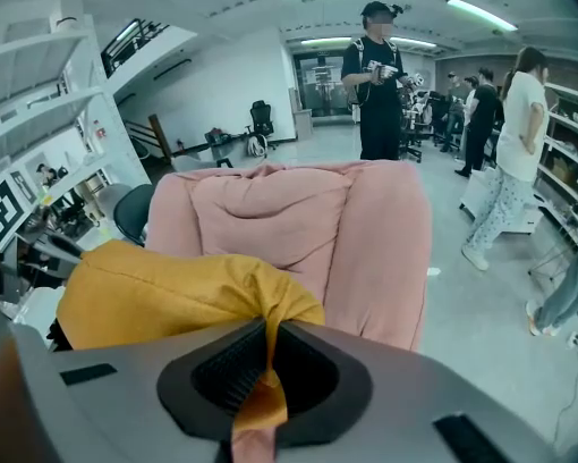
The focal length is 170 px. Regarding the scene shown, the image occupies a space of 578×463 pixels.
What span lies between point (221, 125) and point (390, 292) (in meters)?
4.759

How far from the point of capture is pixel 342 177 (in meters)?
0.309

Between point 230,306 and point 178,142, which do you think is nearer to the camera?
point 230,306

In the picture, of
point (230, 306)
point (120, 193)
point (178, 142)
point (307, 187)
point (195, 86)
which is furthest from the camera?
point (178, 142)

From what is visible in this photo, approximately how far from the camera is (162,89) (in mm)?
2919

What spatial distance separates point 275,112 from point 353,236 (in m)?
4.268

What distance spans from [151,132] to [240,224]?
496.0cm

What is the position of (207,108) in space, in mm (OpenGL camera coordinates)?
(-1922, 3052, -3385)

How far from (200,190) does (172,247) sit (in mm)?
171

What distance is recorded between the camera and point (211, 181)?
1.258ft

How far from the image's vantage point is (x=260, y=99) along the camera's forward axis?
130.40 inches

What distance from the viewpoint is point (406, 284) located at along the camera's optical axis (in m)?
0.222

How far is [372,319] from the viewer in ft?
0.781

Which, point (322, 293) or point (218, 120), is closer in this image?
point (322, 293)

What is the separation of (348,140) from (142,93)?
553.8cm

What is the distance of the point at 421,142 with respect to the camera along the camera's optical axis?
2.851 m

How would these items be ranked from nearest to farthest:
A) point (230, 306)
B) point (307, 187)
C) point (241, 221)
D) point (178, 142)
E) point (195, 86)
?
1. point (230, 306)
2. point (307, 187)
3. point (241, 221)
4. point (195, 86)
5. point (178, 142)

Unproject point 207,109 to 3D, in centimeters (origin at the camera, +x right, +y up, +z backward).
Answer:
(-192.6, 302.8, -340.0)

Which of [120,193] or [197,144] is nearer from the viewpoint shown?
[120,193]

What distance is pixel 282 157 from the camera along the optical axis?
10.537 feet

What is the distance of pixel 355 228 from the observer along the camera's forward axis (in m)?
0.291

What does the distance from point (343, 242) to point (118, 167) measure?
170.5 centimetres

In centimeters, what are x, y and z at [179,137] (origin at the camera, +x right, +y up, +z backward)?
(-298.3, 263.6, -384.0)
